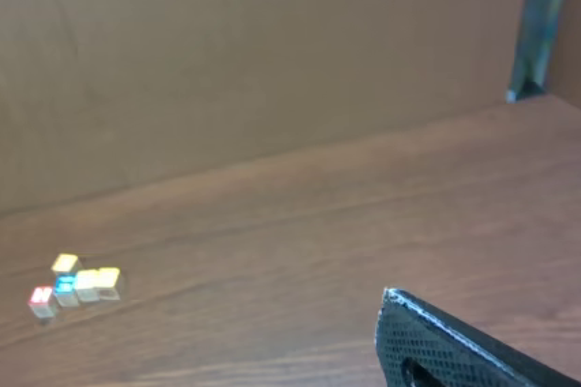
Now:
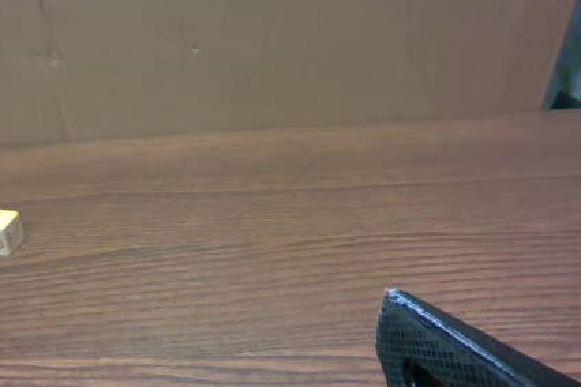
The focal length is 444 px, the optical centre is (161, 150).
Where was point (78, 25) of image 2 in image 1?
[124, 104]
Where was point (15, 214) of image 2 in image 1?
[117, 271]
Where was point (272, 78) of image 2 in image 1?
[283, 115]
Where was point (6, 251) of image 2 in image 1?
[117, 297]
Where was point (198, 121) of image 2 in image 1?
[229, 156]
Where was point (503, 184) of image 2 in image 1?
[469, 188]
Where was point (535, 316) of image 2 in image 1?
[475, 304]
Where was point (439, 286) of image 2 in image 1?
[415, 288]
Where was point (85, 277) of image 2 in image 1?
[176, 310]
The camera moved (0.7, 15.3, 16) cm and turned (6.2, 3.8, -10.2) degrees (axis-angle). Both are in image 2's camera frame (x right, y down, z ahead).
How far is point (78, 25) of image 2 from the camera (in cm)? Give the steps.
Match in image 1: (124, 104)
Lens distortion: small
Corrected for the turn = (124, 104) rotated by (-6.2, -3.8, 10.2) degrees = (99, 143)
Disparity in y = 143 − 25 = 118 px
Pixels from centre = 143 − 150 = -7 px
Depth = (focal length × move down − pixels from centre × move ahead) / disparity = (444 × 15.3 − (-7) × 16) / 118 = (6793.2 − (-112)) / 118 = 6905.2 / 118 = 58.5 cm
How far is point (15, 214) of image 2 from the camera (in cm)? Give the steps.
Match in image 1: (117, 271)
Lens distortion: small
Corrected for the turn = (117, 271) rotated by (-6.2, -3.8, 10.2) degrees = (59, 313)
Disparity in y = 313 − 214 = 99 px
Pixels from centre = 313 − 150 = 163 px
Depth = (focal length × move down − pixels from centre × move ahead) / disparity = (444 × 15.3 − 163 × 16) / 99 = (6793.2 − 2608) / 99 = 4185.2 / 99 = 42.3 cm
